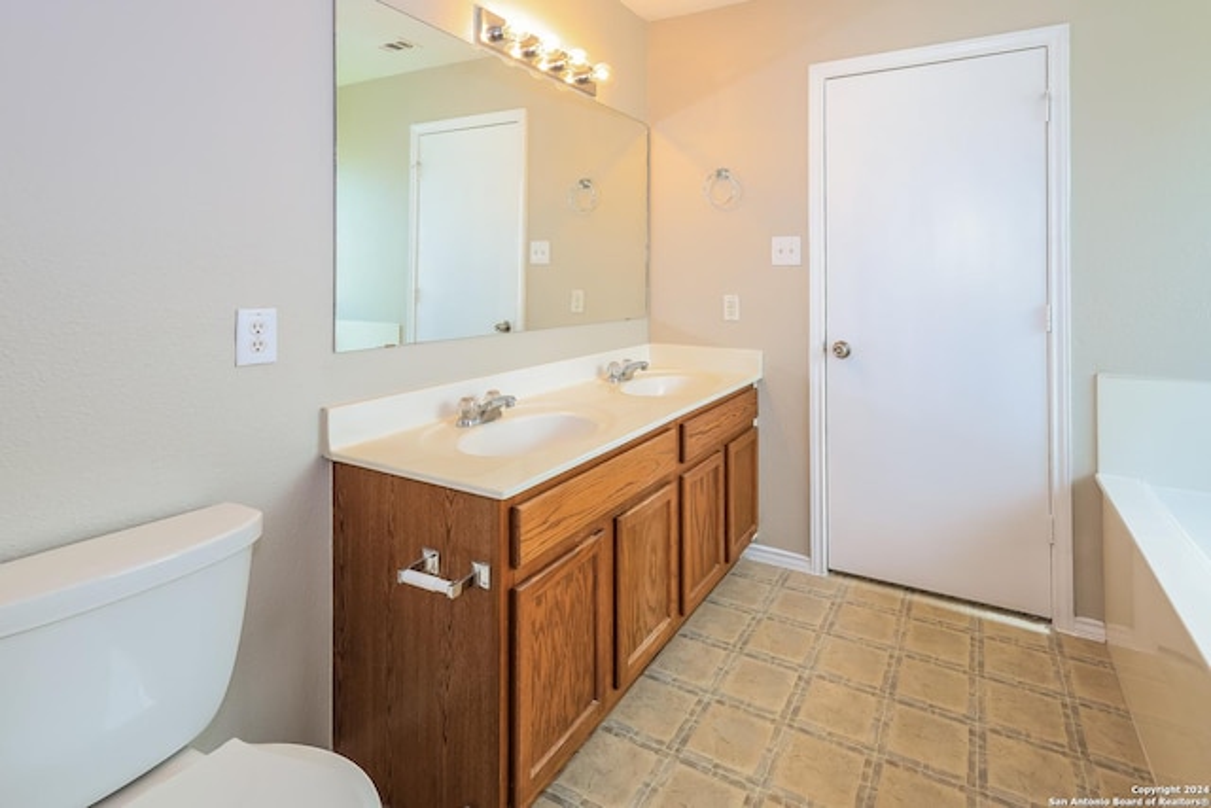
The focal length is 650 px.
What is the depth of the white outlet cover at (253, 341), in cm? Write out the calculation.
Edge pixels: (256, 308), (256, 365)
True size: about 11.8 cm
Apparent size = 365 - 308 = 57 px
Distance from the camera = focal length * true size / apparent size = 650 * 11.8 / 57 = 134.6 cm
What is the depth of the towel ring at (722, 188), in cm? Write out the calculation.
Edge pixels: (722, 167), (722, 209)
True size: about 17.3 cm
Apparent size = 209 - 167 = 42 px
Distance from the camera = focal length * true size / apparent size = 650 * 17.3 / 42 = 267.7 cm
